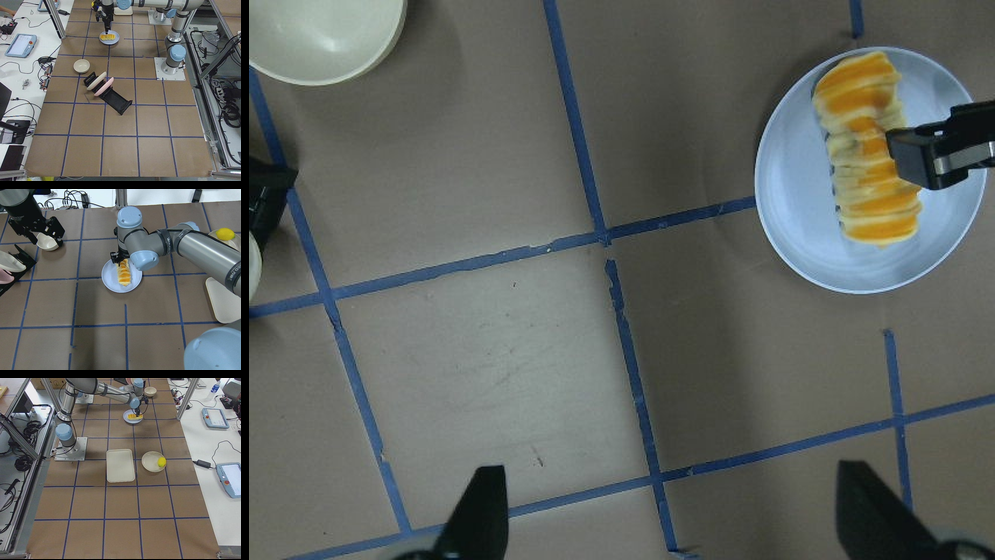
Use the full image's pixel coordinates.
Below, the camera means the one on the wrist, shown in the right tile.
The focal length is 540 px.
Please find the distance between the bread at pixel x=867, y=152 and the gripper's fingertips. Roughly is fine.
about 0.35m
